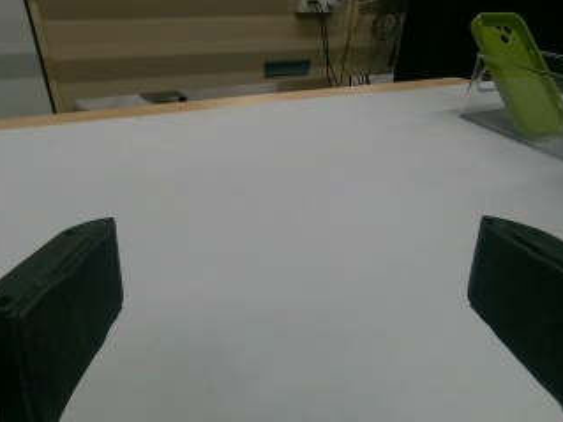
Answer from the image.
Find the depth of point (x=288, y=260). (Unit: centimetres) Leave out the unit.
23.6

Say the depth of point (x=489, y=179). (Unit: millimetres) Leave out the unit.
348

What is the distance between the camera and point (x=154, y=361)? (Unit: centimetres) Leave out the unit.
17.0

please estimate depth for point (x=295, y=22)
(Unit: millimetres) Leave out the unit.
1517

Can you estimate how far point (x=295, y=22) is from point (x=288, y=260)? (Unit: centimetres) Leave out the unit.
149.9

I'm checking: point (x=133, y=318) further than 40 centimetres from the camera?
No.

